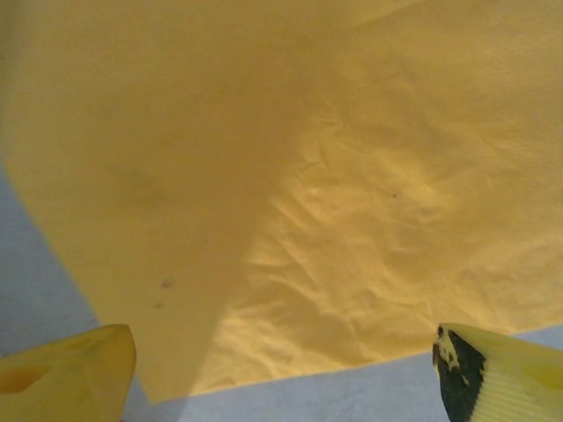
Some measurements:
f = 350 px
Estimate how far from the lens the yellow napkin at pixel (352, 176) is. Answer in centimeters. 11.5 centimeters
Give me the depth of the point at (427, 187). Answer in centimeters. 11.2 centimeters
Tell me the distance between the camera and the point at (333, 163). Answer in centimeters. 11.4 centimeters
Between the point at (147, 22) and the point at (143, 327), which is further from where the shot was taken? the point at (143, 327)
